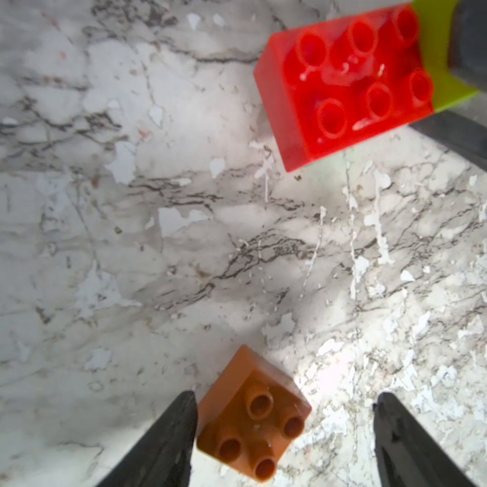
[INFO] the orange brick seen at [254, 408] sideways correction: Left by 0.4 inches.
